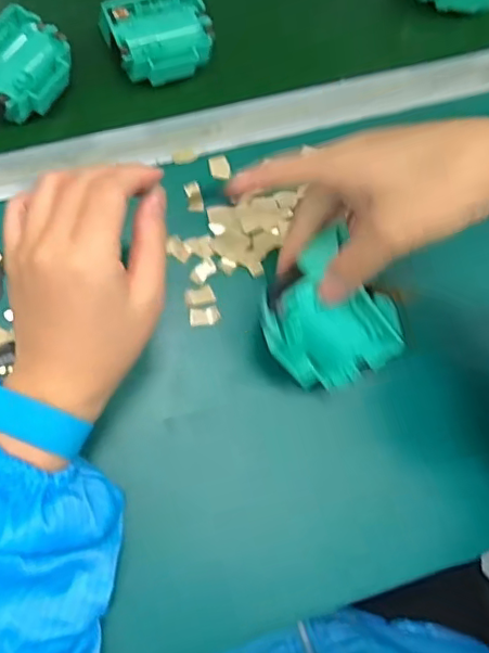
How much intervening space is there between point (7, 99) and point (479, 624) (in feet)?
1.69

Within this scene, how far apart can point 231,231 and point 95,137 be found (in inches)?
4.80

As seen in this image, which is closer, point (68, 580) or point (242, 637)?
point (68, 580)

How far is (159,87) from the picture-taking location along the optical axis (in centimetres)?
45.9

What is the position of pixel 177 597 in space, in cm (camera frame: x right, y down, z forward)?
(-4.2, 15.7, 38.7)

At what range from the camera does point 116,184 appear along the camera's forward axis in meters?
0.30

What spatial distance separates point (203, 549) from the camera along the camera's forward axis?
0.40m

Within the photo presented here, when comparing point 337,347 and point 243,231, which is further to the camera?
point 243,231

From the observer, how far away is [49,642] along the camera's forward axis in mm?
310

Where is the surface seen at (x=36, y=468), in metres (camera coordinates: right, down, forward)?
(-0.103, 0.068, 0.304)

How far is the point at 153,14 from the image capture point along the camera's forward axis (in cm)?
42.8

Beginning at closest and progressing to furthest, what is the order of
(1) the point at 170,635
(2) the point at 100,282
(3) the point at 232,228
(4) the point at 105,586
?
(2) the point at 100,282, (4) the point at 105,586, (1) the point at 170,635, (3) the point at 232,228

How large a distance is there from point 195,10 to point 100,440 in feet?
1.03

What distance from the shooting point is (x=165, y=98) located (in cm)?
46.5

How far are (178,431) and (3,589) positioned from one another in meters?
0.14

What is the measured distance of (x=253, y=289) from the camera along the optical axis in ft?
1.39

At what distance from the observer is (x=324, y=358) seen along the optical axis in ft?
1.28

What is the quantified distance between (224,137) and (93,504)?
0.27 metres

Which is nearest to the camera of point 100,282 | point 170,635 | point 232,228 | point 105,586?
point 100,282

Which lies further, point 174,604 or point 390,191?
point 174,604

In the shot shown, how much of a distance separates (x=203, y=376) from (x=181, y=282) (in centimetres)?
6.4

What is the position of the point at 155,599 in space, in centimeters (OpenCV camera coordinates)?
(-5.4, 15.7, 38.2)

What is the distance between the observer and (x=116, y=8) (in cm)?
42.4
